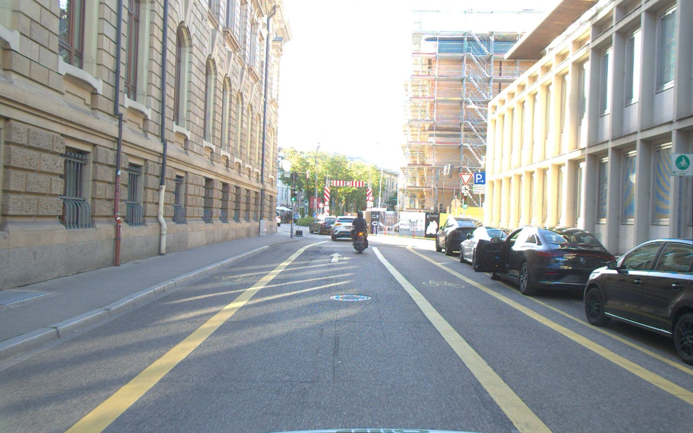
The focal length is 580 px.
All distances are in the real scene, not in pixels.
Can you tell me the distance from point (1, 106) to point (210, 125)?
16061 mm

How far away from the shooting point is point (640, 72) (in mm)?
17691

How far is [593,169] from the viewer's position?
21422mm

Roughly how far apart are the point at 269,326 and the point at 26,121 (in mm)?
5842

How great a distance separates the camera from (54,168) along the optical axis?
11.2 m

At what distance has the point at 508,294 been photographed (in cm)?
1252

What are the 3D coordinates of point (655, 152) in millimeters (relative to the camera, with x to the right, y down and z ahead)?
(9010, -1704, 17324)

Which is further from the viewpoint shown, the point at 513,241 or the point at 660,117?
the point at 660,117

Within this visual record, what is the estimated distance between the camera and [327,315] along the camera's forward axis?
9118mm

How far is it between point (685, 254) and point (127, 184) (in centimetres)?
1266

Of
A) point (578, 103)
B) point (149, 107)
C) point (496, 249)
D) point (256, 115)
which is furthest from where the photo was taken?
point (256, 115)

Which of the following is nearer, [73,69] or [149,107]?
[73,69]

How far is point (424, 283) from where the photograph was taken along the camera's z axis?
45.5 ft

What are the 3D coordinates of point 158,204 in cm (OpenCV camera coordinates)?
(-589, -26, 1771)

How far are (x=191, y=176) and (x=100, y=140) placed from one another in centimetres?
798

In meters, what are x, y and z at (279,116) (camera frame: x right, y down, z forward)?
(-5.42, -6.80, 43.15)

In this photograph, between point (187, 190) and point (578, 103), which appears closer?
point (187, 190)

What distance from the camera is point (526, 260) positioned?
519 inches

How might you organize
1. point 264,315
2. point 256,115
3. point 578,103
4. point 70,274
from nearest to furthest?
point 264,315
point 70,274
point 578,103
point 256,115

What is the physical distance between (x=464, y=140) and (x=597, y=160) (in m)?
35.5

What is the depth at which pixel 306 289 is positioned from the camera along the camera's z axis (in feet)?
40.0

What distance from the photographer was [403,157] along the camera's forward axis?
66.3m

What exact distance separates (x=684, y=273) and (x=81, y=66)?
1257 centimetres
